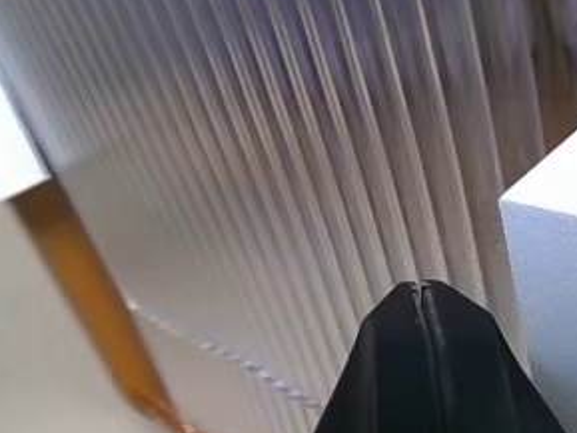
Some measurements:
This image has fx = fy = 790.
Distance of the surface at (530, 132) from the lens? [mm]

It's about 115 millimeters away.

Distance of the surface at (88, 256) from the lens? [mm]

It's about 299 millimeters away.

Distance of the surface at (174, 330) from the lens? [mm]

It's about 269 millimeters away.

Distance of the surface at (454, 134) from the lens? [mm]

It's about 124 millimeters away.

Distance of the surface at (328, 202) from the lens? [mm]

It's about 166 millimeters away.

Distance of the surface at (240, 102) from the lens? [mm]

It's about 171 millimeters away.

